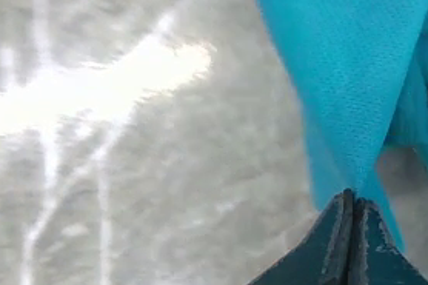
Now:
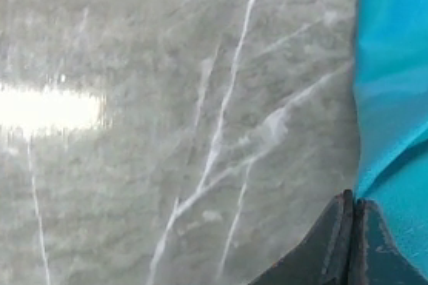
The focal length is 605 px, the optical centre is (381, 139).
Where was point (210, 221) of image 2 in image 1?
[74, 237]
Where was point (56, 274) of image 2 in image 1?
out of view
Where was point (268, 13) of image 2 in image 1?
out of view
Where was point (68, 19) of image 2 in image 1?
out of view
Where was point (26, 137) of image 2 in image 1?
out of view
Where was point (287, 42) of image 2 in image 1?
out of view
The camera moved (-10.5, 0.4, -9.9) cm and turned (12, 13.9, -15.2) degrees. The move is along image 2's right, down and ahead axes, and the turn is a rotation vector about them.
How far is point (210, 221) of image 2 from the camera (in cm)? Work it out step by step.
Match in image 1: (74, 237)
Lens distortion: small
Corrected for the turn = (74, 237) rotated by (-12, -13.9, 15.2) degrees = (-202, 275)
Disparity in x = -202 - 210 = -412 px
Pixels from centre = -202 - 381 = -583 px
Depth = (focal length × move right - pixels from centre × move ahead) / disparity = (605 × (-10.5) - (-583) × (-9.9)) / (-412) = (-6352.5 - 5771.7) / (-412) = -12124.2 / (-412) = 29.4 cm
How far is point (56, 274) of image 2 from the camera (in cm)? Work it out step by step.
Match in image 1: out of view, so can't triangulate
Depth by eye ≈ 26.4 cm
